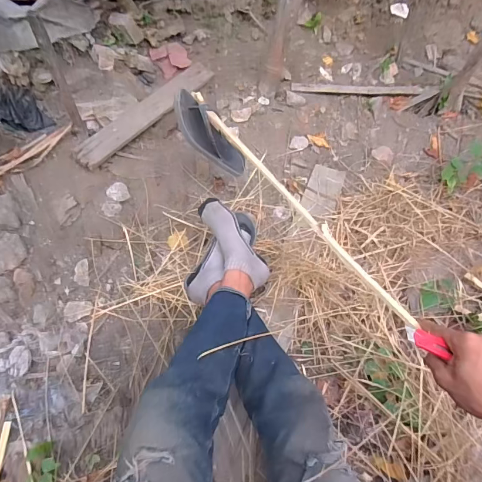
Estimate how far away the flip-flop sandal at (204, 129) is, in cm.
90.0
